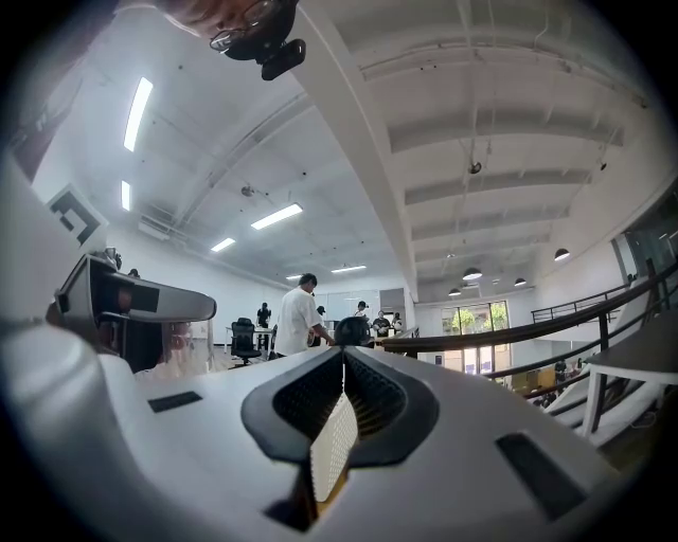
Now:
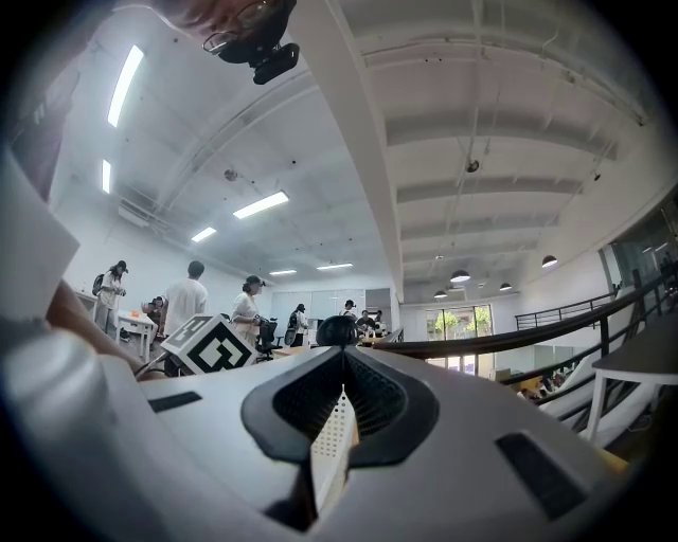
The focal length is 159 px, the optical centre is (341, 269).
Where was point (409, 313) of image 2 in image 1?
[424, 312]
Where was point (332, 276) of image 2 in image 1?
[346, 279]
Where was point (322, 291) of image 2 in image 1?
[338, 293]
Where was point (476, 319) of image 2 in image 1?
[492, 315]
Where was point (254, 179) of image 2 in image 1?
[268, 191]
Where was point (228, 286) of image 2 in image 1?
[247, 291]
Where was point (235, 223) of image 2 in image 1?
[253, 233]
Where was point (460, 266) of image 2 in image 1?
[472, 263]
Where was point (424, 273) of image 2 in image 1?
[437, 272]
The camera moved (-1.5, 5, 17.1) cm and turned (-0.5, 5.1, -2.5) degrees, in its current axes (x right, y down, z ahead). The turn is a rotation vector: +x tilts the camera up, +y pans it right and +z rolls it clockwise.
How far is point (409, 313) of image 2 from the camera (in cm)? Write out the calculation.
Match in image 1: (424, 312)
Lens distortion: small
Corrected for the turn = (424, 312) rotated by (0.5, -5.1, 2.5) degrees = (405, 312)
Parallax in x = 405 - 409 = -4 px, too small to triangulate
Depth by eye ≈ 609.7 cm
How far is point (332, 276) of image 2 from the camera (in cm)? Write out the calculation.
Match in image 1: (346, 279)
Lens distortion: small
Corrected for the turn = (346, 279) rotated by (0.5, -5.1, 2.5) degrees = (331, 278)
Parallax in y = 278 - 276 = 2 px, too small to triangulate
Depth by eye ≈ 629.5 cm
